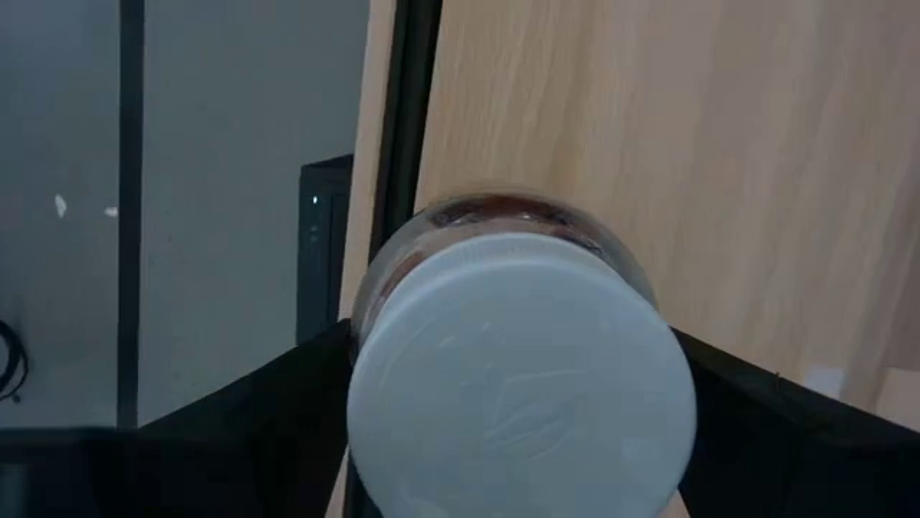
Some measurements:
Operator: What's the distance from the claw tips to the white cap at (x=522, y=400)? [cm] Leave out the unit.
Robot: 4.1
